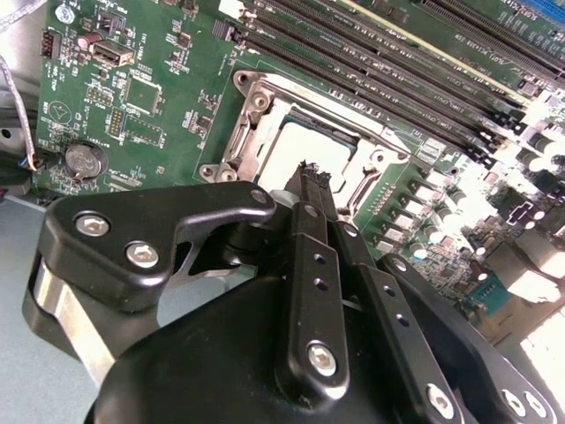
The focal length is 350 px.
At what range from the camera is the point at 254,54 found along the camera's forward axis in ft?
0.555

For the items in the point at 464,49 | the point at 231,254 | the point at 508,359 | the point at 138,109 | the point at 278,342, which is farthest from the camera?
the point at 508,359

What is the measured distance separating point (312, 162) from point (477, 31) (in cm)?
9.5

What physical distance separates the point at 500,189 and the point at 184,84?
18.5cm

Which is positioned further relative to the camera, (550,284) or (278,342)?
(550,284)

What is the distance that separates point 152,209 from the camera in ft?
0.282

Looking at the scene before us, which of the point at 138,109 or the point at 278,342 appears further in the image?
the point at 138,109

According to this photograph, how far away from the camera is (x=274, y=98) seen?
0.173 metres

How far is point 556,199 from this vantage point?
0.605 feet

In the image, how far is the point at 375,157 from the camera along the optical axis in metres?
0.186

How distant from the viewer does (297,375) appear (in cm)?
6.1

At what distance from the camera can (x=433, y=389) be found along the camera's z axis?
0.223ft

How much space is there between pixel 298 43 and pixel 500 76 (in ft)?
0.328

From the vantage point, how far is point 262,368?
0.215 feet

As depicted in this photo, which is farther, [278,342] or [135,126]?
[135,126]

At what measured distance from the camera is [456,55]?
0.542 feet

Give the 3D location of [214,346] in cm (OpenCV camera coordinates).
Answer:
(-1.3, 2.5, 6.5)

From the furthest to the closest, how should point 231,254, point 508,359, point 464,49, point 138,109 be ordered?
point 508,359
point 138,109
point 464,49
point 231,254

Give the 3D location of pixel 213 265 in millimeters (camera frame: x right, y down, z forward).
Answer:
(-22, 18, 111)

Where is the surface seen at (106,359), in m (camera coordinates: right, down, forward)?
(-0.032, 0.027, 0.063)

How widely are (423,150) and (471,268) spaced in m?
0.092

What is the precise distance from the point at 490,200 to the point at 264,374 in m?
0.192
